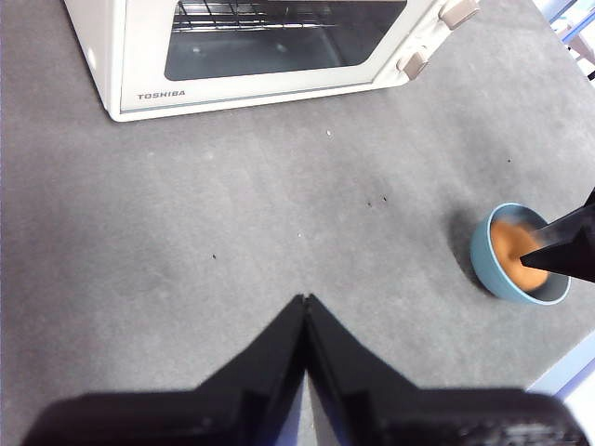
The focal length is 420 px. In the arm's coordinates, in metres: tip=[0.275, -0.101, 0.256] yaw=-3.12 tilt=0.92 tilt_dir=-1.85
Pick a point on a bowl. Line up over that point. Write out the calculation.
Bowl: pixel (516, 255)
Spot straight below the gripper: (190, 406)
Offset right in the image ≈ 0.324 m
Offset up in the image ≈ 0.159 m
Image right, in the arm's axes = (cos(yaw), sin(yaw)) = (cos(-3.12), sin(-3.12)) = (-1.000, -0.022)
Image up, in the arm's axes = (-sin(yaw), cos(yaw)) = (0.022, -1.000)
Move = offset right * image right + offset up * image up = 0.324 * (-1.000, -0.022) + 0.159 * (0.022, -1.000) = (-0.321, -0.166) m
Goal = tip + move = (0.275, -0.101) + (-0.321, -0.166) = (-0.046, -0.267) m
Distance to move = sqrt((-0.321)^2 + (-0.166)^2) = 0.361 m
Already lined up (within 0.02 m)? 0.361 >= 0.02, so no
